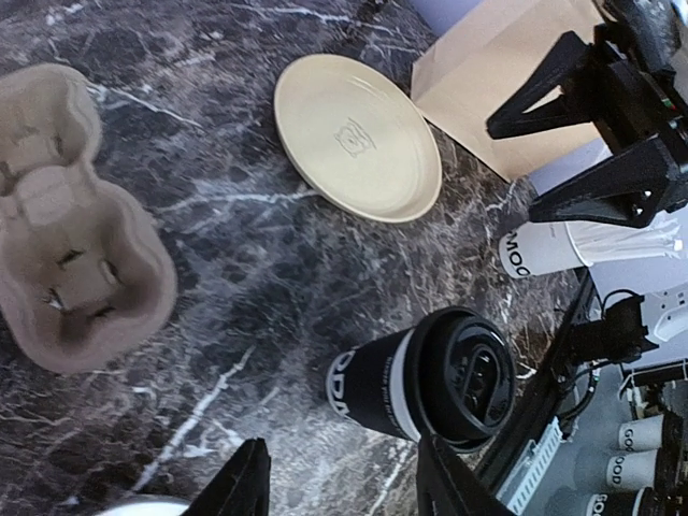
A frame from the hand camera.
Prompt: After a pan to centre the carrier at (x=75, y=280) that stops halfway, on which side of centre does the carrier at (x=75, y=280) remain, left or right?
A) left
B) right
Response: A

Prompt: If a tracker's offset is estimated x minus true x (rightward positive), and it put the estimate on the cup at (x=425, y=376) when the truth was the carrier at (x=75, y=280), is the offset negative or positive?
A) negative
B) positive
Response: B

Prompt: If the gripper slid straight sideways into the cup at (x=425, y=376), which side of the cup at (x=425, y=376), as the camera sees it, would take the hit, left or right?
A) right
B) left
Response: B

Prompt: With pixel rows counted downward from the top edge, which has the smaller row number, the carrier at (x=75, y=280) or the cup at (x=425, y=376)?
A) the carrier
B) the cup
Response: A

